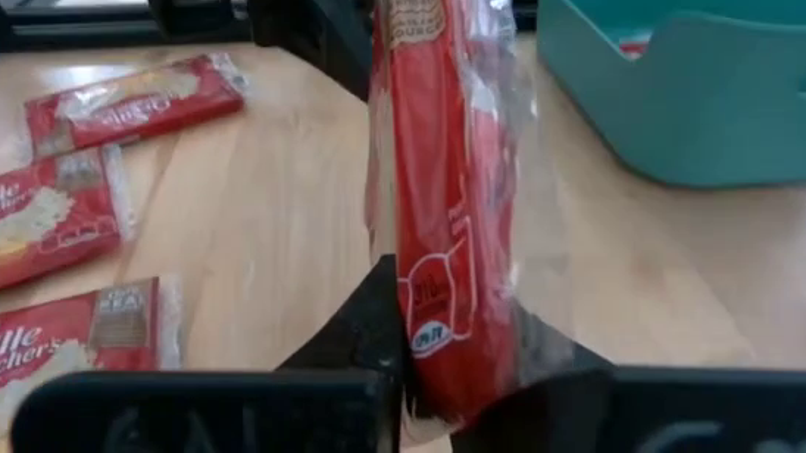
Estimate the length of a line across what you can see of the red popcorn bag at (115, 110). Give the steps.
Real size ≈ 17.5 cm
Opposite edges: (26, 134), (244, 78)
Size in pixels = √((244 - 26)² + (134 - 78)²) = 225 px
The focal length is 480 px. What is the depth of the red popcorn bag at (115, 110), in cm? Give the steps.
Distance from the camera = focal length · real size / size in pixels = 480 · 17.5 / 225 = 37.3 cm
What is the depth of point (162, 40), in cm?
48.9
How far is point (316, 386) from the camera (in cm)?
3.4
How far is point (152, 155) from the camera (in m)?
0.355
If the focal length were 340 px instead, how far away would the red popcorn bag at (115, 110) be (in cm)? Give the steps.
Distance from the camera = focal length · real size / size in pixels = 340 · 17.5 / 225 = 26.4 cm
